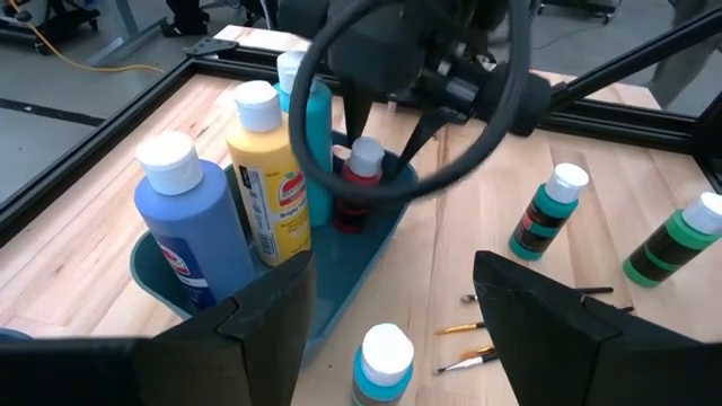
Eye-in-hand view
Estimate how far from the lens the spot at pixel (106, 137) is. (in inches) -> It's 17 inches away.
distance camera the spot at pixel (214, 31)
(in inches) -> 96 inches from the camera.
Measure the spot at pixel (554, 61) to the spot at pixel (393, 340), straight line. (in inches) -> The distance is about 118 inches.
Figure out whether the spot at pixel (367, 55) or the spot at pixel (33, 122) is nearer the camera. -> Closer: the spot at pixel (367, 55)
For this photo, is the spot at pixel (554, 61) or the spot at pixel (393, 340) closer to the camera? -> The spot at pixel (393, 340) is nearer the lens.
Where along the depth axis is the spot at pixel (517, 305), counting from the camera? (in inches) -> I'd estimate 3 inches.
